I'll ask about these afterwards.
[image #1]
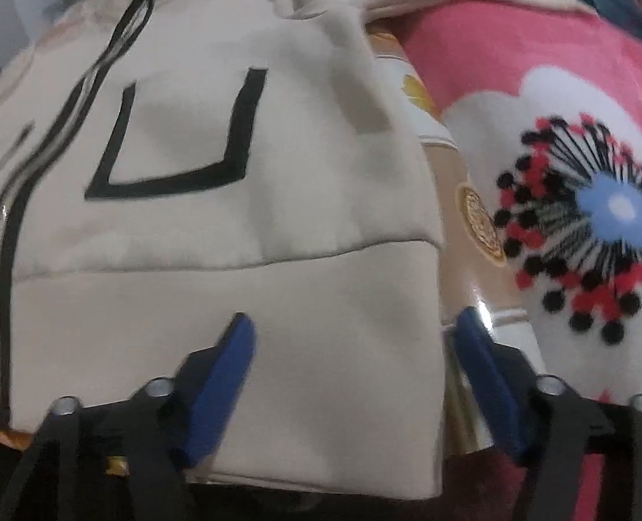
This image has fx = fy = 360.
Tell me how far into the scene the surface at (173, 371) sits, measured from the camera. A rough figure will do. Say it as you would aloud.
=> five inches
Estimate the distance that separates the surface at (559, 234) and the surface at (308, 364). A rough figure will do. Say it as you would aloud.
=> five inches
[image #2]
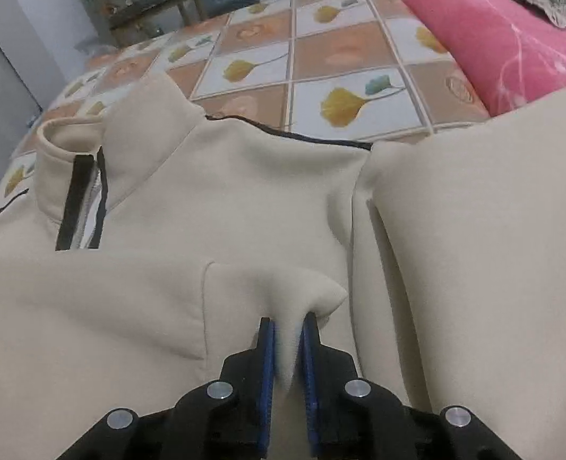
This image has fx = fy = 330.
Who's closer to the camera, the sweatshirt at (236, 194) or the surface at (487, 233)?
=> the surface at (487, 233)
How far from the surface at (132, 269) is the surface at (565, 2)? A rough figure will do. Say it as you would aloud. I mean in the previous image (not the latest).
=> twenty inches
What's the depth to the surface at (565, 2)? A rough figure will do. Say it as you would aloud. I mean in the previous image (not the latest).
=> eleven inches
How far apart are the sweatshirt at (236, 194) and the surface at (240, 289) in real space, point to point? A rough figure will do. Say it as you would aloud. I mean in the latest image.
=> three inches
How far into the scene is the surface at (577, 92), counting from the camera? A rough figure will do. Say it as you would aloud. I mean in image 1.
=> seven inches
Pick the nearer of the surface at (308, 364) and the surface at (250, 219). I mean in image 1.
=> the surface at (308, 364)
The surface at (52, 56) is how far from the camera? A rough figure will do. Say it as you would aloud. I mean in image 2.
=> forty-eight inches
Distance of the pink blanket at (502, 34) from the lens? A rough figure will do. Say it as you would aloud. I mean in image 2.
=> eight inches
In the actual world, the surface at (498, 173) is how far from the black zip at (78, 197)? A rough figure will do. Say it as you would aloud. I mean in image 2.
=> eleven inches
